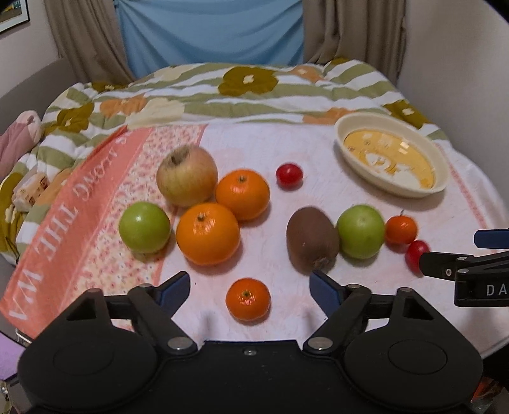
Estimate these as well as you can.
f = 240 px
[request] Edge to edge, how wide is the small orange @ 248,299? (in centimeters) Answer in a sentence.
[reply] The true width of the small orange @ 248,299 is 3.8 centimeters.
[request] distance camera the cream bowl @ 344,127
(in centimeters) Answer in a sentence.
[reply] In camera coordinates, the cream bowl @ 344,127 has a depth of 35.0 centimeters.
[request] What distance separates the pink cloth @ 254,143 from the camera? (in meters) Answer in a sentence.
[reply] The pink cloth @ 254,143 sits 0.363 meters from the camera.
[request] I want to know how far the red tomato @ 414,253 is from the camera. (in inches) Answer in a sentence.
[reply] Measured from the camera, the red tomato @ 414,253 is 8.2 inches away.
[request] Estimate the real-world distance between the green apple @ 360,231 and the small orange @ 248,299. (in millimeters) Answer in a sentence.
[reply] The distance of the green apple @ 360,231 from the small orange @ 248,299 is about 120 millimeters.
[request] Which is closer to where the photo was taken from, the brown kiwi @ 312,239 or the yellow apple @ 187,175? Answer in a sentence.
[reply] Between the brown kiwi @ 312,239 and the yellow apple @ 187,175, the lens is nearest to the brown kiwi.
